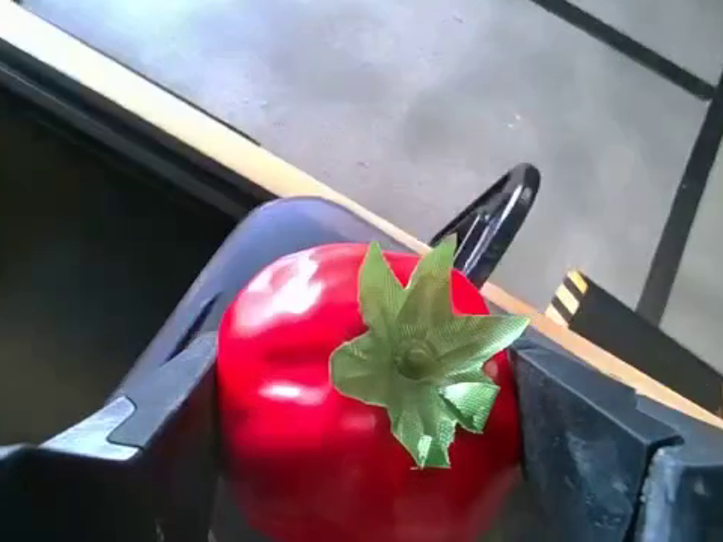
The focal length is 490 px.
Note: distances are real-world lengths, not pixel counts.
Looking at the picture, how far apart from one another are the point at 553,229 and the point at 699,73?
0.767 metres

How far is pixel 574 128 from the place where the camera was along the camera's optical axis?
1.374 meters

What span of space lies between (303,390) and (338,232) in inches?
3.10

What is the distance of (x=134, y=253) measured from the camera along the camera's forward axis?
217 millimetres

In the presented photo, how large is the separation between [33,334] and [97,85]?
11.4 centimetres

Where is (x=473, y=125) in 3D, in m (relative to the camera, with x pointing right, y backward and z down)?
(0.293, -1.307, -0.383)

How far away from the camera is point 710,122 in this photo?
148.4 cm

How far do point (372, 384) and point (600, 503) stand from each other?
3.8 cm

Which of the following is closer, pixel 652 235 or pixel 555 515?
pixel 555 515

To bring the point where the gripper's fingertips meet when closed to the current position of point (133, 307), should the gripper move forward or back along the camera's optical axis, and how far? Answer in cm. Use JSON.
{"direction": "forward", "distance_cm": 10.2}

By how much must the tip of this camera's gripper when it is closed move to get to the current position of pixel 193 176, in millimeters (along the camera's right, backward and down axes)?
(-79, -106, -61)

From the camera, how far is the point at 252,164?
23.1cm

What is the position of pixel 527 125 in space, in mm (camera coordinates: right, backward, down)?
(446, -1344, -392)

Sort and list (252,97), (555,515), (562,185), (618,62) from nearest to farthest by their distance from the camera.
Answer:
(555,515), (252,97), (562,185), (618,62)

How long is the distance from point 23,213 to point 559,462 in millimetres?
233

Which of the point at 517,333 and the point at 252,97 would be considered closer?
the point at 517,333

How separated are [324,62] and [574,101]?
0.707 metres

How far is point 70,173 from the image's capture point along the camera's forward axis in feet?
0.718

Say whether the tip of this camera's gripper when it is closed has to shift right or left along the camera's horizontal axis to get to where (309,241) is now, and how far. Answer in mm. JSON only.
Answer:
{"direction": "left", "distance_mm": 20}

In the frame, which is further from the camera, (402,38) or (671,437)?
(402,38)

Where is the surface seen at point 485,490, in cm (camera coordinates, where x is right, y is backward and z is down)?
(2.2, -8.9, 3.9)

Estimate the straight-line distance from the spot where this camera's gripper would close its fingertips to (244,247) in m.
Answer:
0.061

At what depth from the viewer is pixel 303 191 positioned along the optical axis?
0.236 metres

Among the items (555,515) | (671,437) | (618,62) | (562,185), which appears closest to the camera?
(671,437)

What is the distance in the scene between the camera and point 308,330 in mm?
86

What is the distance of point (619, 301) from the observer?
125.4 centimetres

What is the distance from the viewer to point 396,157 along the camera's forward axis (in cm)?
123.3
